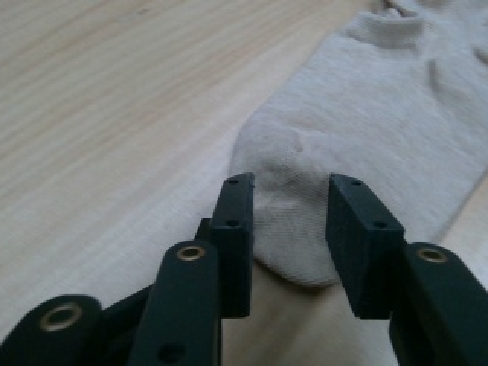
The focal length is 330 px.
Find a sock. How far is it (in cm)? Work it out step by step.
Position in the image: (397, 110)
Opposite edges: (316, 51), (466, 197)
Span in pixels = √((466 - 316)² + (197 - 51)²) = 209 px
True span ≈ 8.7 cm
Depth = focal length · true span / span in pixels = 330 · 8.7 / 209 = 13.7 cm
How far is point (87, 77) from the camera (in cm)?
14.6
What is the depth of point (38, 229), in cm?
11.4
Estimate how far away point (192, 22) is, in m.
0.16
